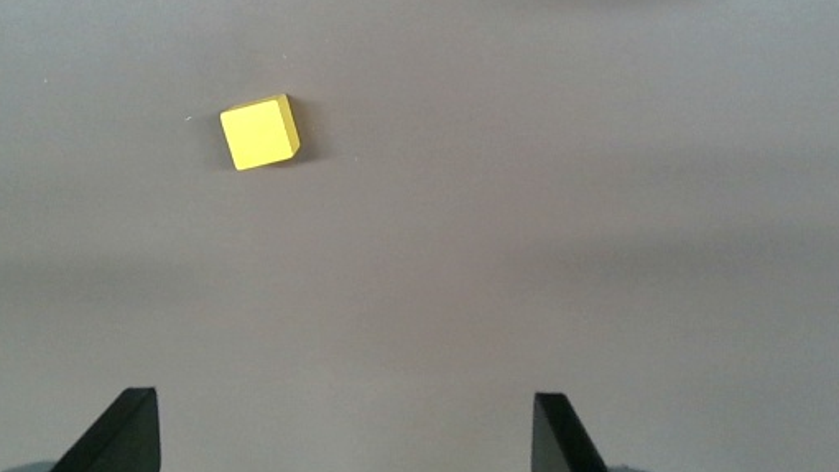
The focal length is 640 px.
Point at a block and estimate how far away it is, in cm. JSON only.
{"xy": [262, 134], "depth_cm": 51.6}
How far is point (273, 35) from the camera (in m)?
0.55
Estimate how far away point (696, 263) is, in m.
0.59
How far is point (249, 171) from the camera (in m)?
0.58
